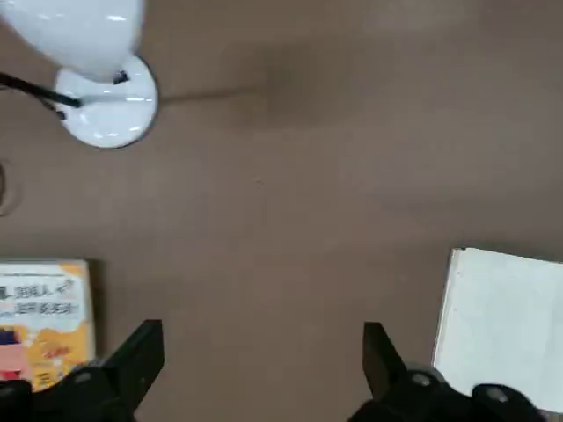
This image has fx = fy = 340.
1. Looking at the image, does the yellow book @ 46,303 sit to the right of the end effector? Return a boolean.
false
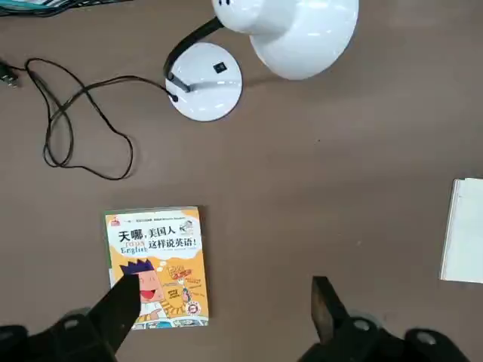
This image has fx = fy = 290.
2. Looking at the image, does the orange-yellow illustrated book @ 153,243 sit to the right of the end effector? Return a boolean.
false
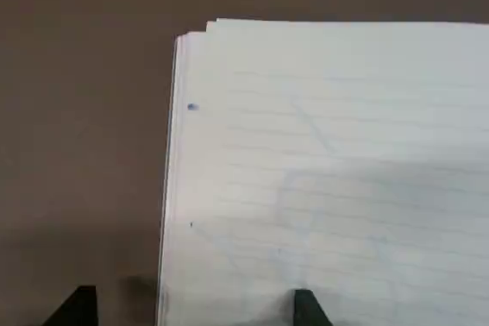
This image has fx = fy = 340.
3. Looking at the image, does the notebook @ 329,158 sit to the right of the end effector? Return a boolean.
true
